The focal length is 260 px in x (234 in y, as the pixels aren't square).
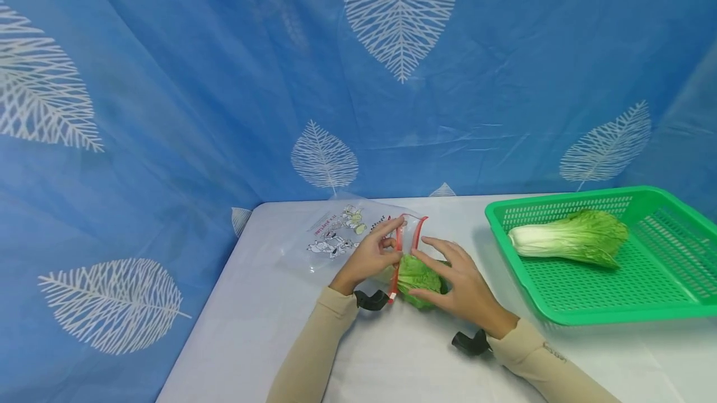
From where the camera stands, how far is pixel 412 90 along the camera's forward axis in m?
0.508

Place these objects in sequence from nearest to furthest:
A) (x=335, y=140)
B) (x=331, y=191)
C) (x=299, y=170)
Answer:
(x=335, y=140) → (x=299, y=170) → (x=331, y=191)

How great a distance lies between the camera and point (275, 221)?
2.330 ft

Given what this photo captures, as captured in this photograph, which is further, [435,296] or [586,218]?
[586,218]

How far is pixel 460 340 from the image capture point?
0.431 meters

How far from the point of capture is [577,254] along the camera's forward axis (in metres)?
0.500

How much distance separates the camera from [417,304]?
0.493 m

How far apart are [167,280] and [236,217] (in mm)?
245

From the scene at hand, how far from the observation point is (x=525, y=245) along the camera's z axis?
51.9cm

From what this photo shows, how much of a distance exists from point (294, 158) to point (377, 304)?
0.413m

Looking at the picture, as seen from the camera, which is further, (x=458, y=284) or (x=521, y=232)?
(x=521, y=232)

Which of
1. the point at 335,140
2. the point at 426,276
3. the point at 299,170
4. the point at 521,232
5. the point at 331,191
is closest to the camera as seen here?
the point at 426,276

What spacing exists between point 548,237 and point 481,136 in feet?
0.864

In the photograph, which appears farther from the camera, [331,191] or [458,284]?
[331,191]

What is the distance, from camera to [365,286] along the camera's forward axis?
1.653 feet

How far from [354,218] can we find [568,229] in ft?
1.416

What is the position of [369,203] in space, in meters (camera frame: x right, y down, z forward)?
(0.035, 0.003, 0.686)

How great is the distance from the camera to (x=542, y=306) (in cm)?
39.8

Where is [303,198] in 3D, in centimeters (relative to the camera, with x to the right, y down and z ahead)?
(-15.3, -0.9, 76.4)

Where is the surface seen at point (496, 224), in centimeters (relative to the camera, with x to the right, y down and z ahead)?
(27.2, 4.8, 50.9)

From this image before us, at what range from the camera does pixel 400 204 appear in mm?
684

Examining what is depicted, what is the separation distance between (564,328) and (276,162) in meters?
0.697

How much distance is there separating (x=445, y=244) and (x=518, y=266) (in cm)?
12.7
